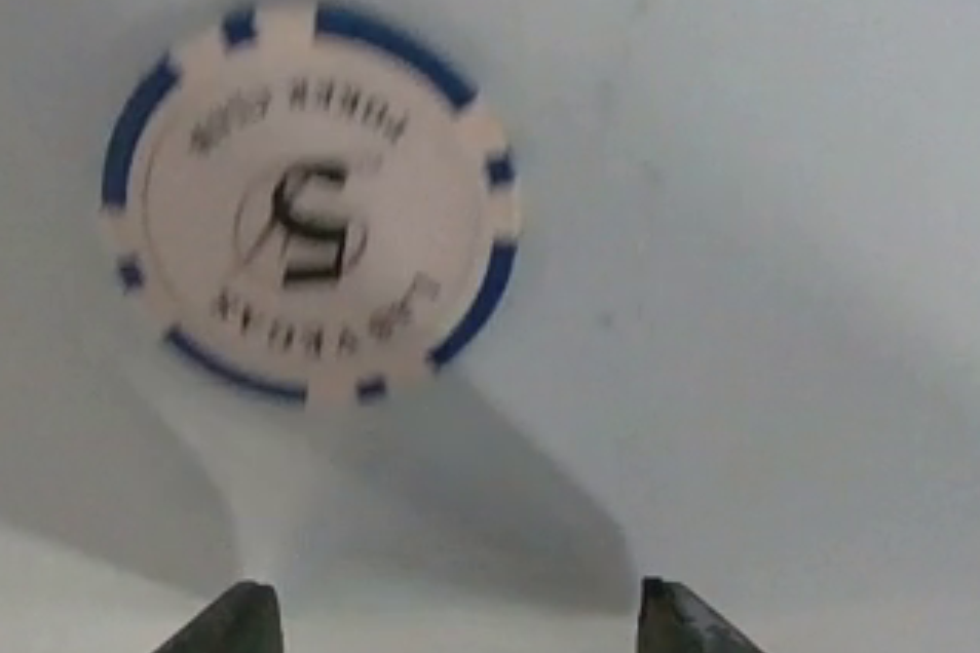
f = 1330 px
What does the blue-and-white poker chip measure across? Reply in plain English.
About 40mm across.

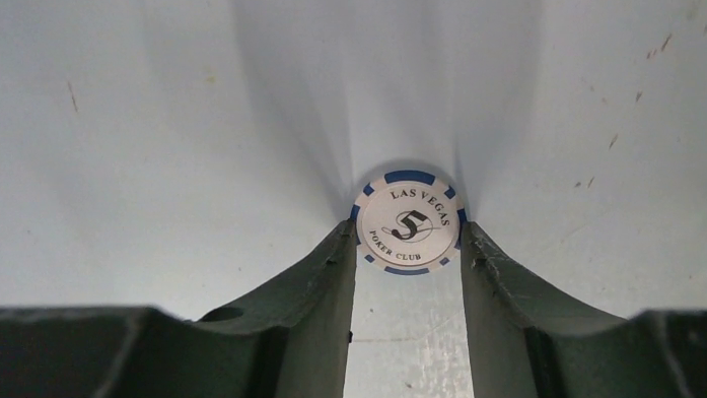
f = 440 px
What does the chip measure across? Reply in plain English.
About 36mm across.

